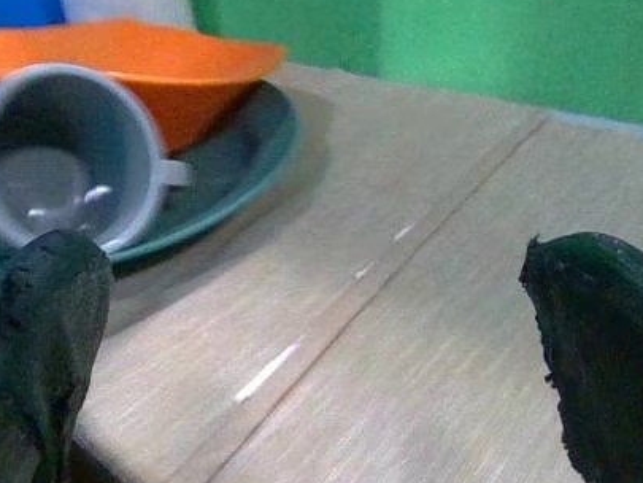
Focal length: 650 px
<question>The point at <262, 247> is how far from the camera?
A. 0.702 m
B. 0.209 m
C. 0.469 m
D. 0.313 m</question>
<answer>D.</answer>
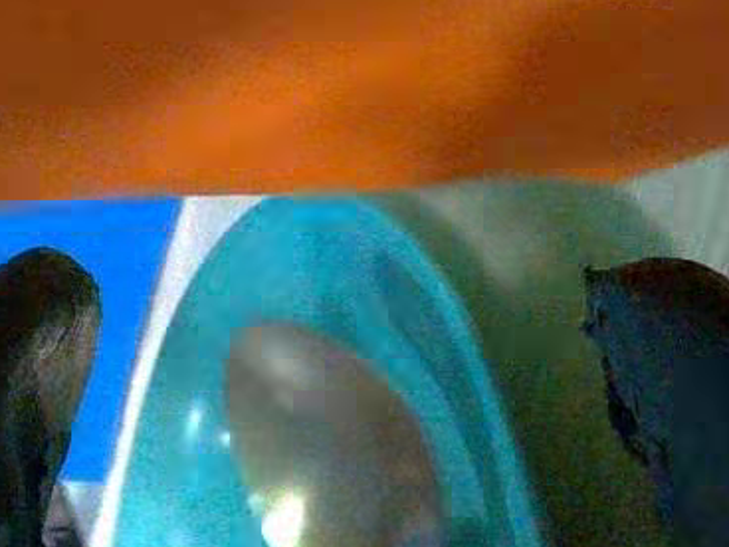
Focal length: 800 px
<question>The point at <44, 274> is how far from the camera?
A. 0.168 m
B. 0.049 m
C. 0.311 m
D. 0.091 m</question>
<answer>D.</answer>
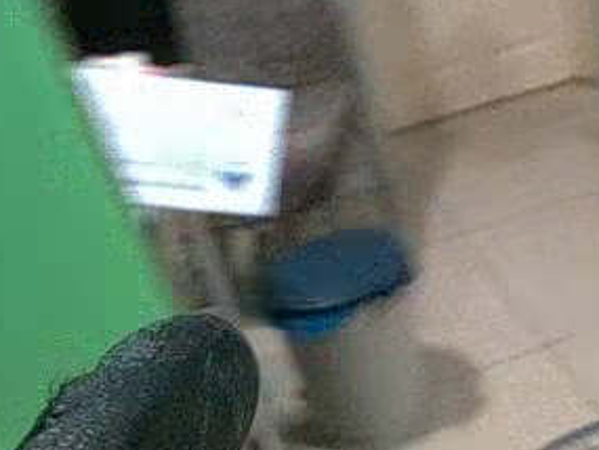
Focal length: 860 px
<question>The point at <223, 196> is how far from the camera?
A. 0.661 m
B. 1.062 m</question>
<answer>A.</answer>
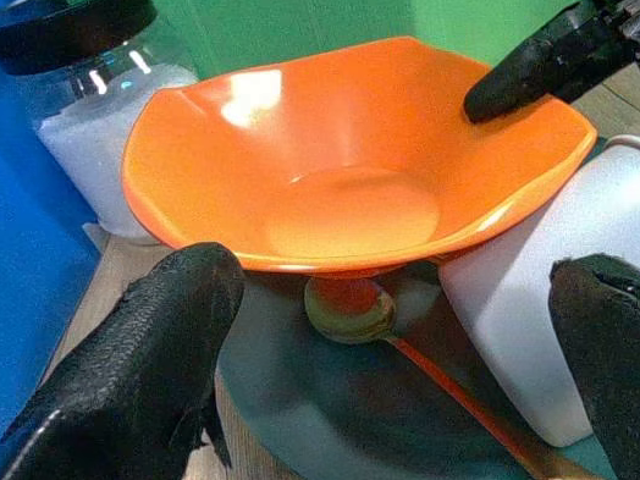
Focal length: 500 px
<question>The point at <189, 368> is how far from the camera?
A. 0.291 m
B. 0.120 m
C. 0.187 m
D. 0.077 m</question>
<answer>D.</answer>
